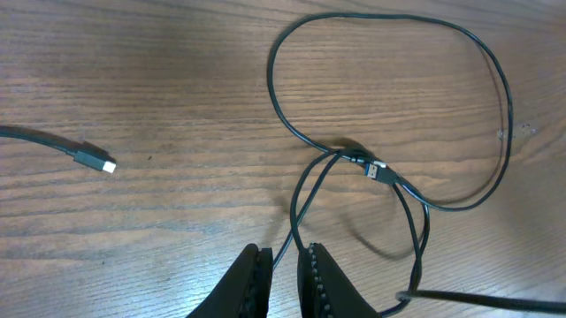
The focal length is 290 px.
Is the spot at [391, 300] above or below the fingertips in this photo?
below
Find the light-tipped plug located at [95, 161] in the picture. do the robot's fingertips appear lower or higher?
lower
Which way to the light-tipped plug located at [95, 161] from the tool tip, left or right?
left
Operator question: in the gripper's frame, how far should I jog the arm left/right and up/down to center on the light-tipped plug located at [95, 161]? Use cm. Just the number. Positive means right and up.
-14.3, -2.4
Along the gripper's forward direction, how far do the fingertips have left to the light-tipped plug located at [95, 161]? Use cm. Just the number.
12.2
